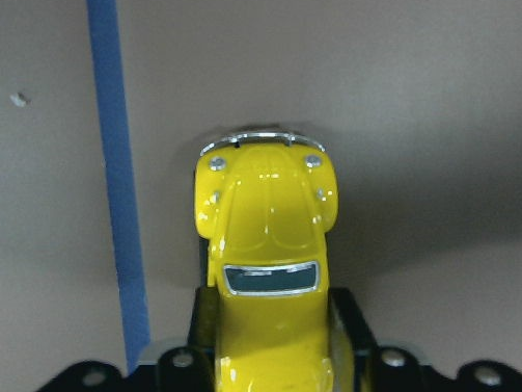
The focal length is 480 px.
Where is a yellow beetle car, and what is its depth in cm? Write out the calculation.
Pixel: (266, 183)
Endpoints: (208, 260), (326, 260)
Size in pixels = 326 - 208 = 118 px
True size ≈ 3.6 cm
Distance = focal length · true size / size in pixels = 480 · 3.6 / 118 = 14.6 cm
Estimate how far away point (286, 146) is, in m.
0.16
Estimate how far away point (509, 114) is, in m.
0.18
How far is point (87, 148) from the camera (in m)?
0.17
